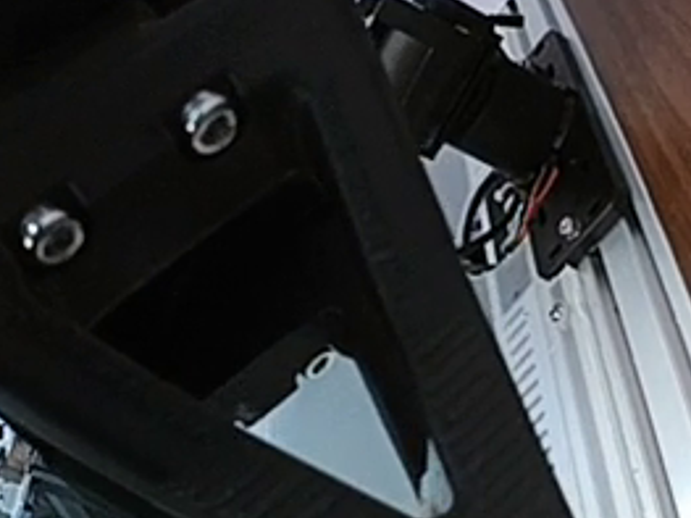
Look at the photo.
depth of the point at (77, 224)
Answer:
That's 0.093 m.
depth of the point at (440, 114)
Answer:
That's 0.475 m.
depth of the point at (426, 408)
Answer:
That's 0.088 m.
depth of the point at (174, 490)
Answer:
That's 0.082 m.
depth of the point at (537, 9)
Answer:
That's 0.652 m.
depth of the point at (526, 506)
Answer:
That's 0.085 m.
